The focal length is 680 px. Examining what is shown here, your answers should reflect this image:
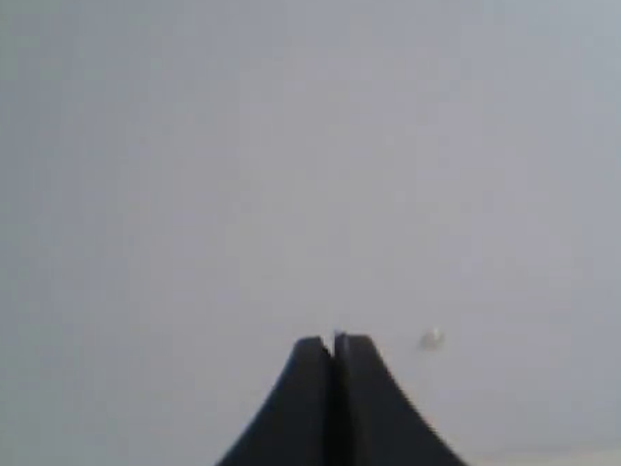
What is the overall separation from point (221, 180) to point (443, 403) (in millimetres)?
327

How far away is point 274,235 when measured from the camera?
684 mm

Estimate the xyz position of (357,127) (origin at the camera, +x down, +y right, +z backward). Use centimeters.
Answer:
(-10.4, 4.6, -66.5)

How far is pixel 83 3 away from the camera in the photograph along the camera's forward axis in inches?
25.10

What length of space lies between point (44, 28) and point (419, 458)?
25.91 inches

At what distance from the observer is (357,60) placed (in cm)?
65.1

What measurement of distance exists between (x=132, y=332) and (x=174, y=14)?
1.035 ft

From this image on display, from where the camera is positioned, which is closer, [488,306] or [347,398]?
[347,398]

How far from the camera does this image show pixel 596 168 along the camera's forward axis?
2.215 ft

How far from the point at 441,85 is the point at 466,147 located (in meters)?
0.07

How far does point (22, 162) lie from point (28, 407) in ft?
0.81

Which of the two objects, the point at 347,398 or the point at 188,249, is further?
the point at 188,249

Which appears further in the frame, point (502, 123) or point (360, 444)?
point (502, 123)

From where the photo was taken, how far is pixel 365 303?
2.305 feet

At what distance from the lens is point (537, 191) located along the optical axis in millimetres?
680

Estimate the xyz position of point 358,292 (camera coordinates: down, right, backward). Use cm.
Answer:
(6.1, 5.0, -70.0)

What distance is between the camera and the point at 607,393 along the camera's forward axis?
719 mm

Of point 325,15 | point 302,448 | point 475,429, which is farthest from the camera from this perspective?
point 475,429

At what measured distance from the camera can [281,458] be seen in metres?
0.08

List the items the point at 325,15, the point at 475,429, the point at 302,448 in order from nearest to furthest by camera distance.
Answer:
the point at 302,448
the point at 325,15
the point at 475,429

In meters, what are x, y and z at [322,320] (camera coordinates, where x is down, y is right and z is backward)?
(0.089, 0.013, -0.703)

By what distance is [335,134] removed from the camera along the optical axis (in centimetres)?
66.6

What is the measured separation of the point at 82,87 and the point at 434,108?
34.1 centimetres
